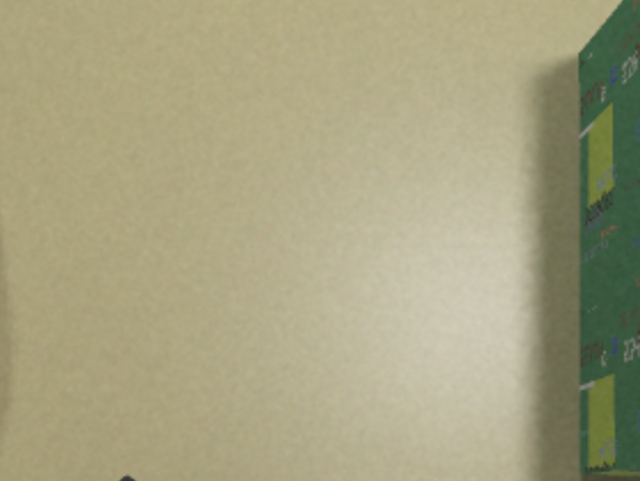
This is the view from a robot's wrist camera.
Query: Estimate how far from the lens point (565, 283) is. Give it in cm.
Result: 27.4 centimetres
Query: Measure how far point (511, 30) and point (42, 7) are from each other. Give it in cm.
Result: 9.5 centimetres
Query: What distance is there between point (565, 283) and point (140, 475)? Give it in cm.
Result: 9.2 centimetres
Query: How far back from the lens is point (511, 30)? Give it in cm.
Result: 28.4 centimetres
Query: Looking at this photo, what's the depth of point (42, 7)? Give it in cm.
Result: 27.5 centimetres
Query: Give me the range from the camera to point (140, 475). Give it in cm.
Result: 25.8 centimetres
